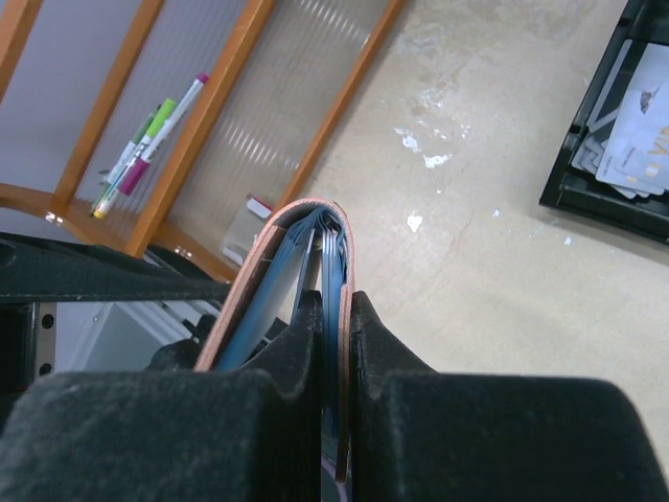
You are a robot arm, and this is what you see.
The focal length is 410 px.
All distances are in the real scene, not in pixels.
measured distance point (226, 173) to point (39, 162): 20.6 cm
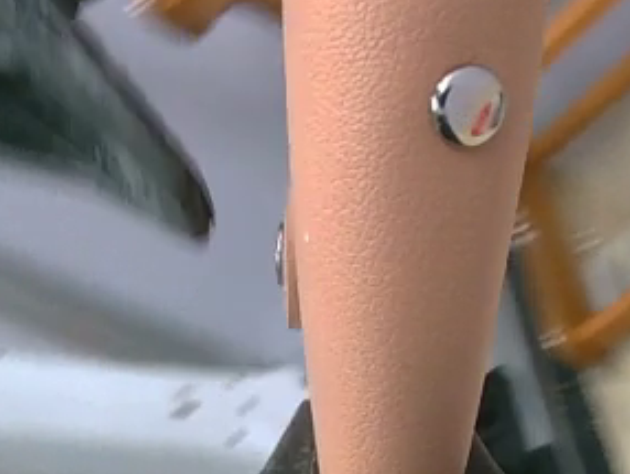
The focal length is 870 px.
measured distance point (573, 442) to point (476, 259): 44.0 cm
